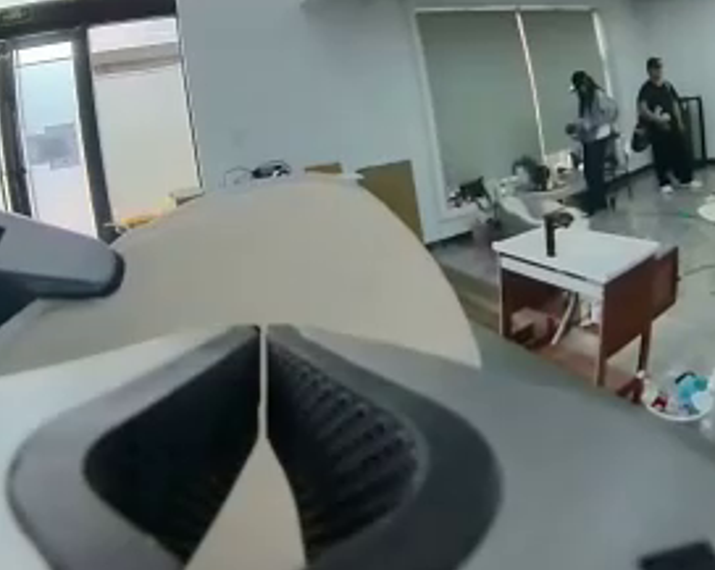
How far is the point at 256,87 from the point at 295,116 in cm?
44.1

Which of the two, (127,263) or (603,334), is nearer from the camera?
(127,263)

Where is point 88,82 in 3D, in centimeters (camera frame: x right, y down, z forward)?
(-231.8, -161.4, 258.5)

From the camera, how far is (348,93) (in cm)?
336.2

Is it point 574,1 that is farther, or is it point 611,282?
point 574,1

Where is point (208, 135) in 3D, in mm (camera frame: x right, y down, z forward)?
(-1222, -1200, 2978)

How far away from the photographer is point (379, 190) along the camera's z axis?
3.664 meters

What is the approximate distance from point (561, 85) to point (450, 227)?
260.3 cm

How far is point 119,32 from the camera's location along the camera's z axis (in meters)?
2.545

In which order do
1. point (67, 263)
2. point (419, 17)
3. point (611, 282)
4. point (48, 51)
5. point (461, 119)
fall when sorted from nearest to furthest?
point (67, 263)
point (611, 282)
point (48, 51)
point (419, 17)
point (461, 119)

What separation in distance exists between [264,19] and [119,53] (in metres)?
1.378

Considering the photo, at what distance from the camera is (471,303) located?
8.629ft

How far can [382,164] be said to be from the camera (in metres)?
3.714

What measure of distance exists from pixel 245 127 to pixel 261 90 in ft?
1.178

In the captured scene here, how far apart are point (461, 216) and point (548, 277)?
2720 mm

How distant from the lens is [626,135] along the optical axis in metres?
5.129

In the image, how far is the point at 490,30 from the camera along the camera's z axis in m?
4.008

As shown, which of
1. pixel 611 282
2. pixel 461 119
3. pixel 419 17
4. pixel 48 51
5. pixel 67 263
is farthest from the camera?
pixel 461 119

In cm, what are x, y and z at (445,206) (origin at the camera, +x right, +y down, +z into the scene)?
(92.7, -77.7, 418.3)

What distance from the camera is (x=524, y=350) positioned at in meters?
1.939

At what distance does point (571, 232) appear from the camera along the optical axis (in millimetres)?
1892

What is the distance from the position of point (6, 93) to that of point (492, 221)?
4.900 meters
